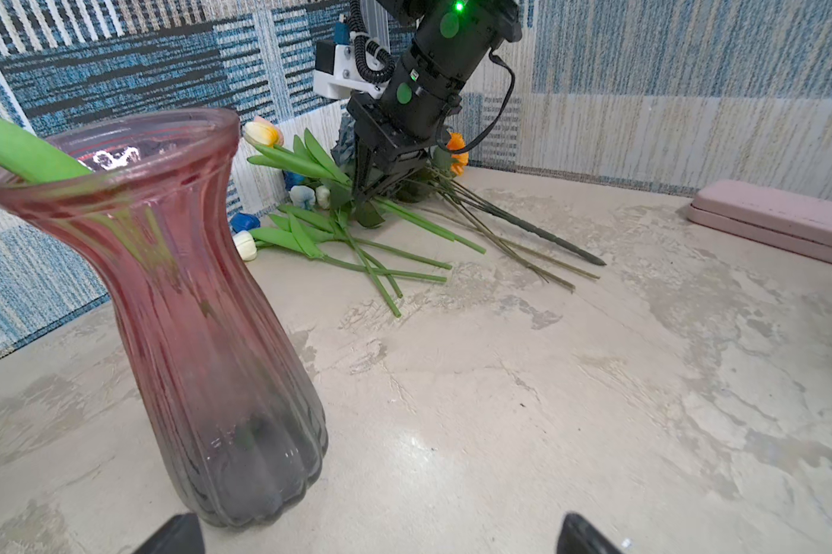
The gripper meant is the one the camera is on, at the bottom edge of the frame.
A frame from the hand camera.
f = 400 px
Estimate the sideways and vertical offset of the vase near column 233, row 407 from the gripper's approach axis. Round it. left by 7 centimeters; down by 5 centimeters
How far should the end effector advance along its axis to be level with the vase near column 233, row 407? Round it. about 11 centimeters
